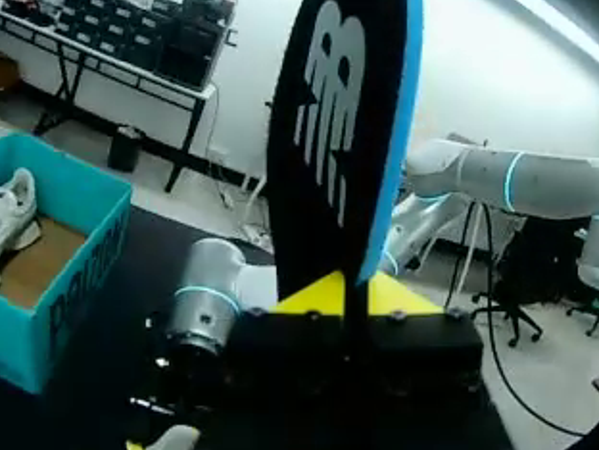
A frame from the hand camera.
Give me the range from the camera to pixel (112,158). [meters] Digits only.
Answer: 2.840
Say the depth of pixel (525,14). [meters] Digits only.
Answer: 3.027
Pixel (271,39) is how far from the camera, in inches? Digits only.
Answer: 119.1
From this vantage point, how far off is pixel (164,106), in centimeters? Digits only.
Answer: 324.0
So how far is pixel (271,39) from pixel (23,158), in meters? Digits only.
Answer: 2.750
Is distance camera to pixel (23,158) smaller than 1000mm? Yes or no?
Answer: yes
